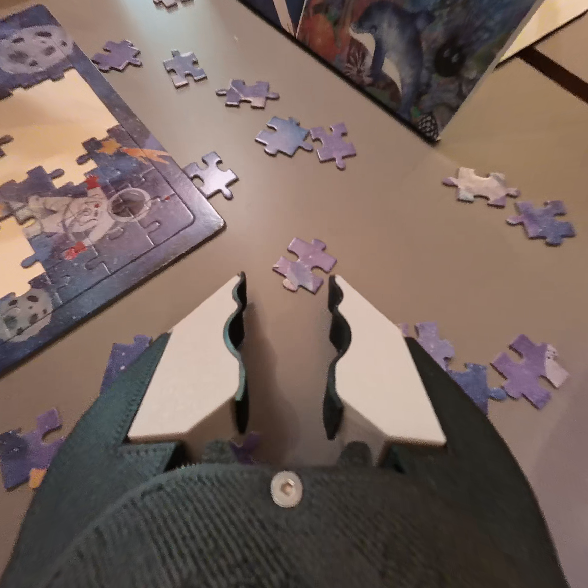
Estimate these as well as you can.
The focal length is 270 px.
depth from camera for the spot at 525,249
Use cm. roughly 17.7 cm
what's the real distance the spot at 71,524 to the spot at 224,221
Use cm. roughly 16.1 cm
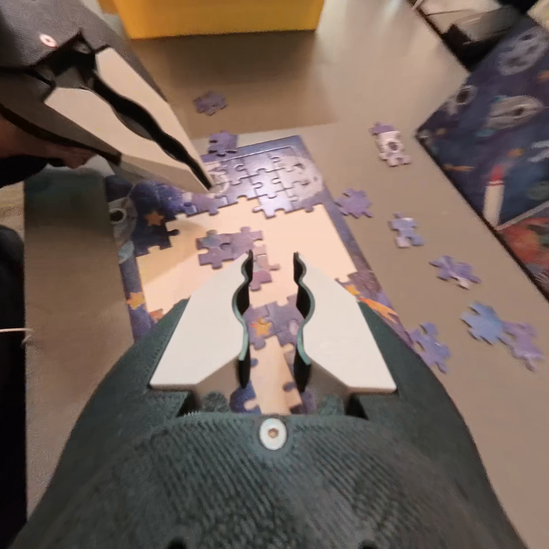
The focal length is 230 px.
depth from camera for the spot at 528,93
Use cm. roughly 20.8 cm
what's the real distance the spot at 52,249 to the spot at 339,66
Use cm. roughly 41.2 cm
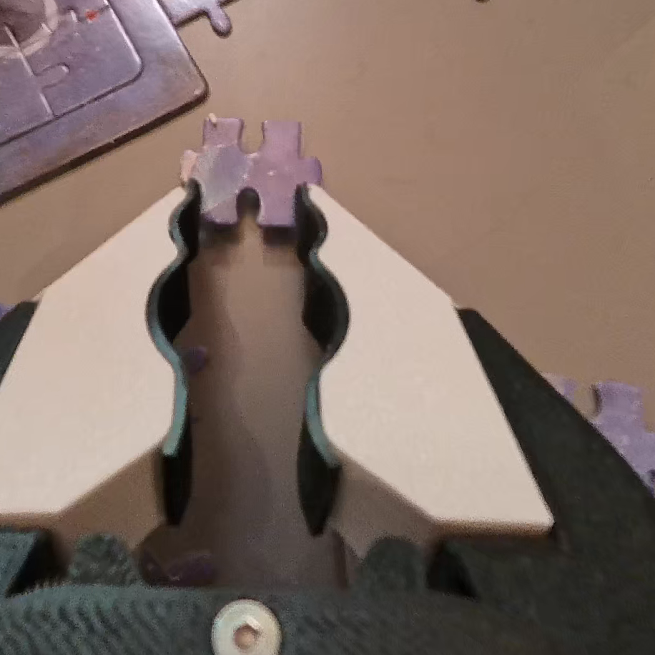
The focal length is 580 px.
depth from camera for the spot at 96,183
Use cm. roughly 15.7 cm
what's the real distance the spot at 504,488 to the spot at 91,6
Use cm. roughly 17.6 cm
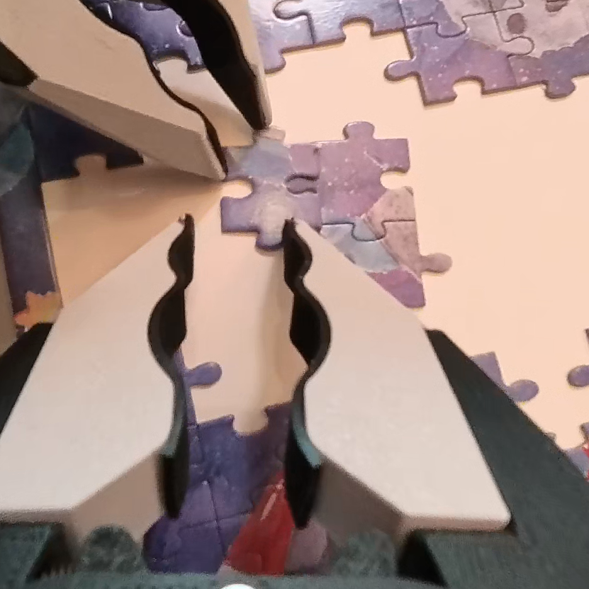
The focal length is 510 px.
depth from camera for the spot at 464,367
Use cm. roughly 9.0 cm
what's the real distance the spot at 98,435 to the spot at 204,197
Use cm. roughly 9.8 cm
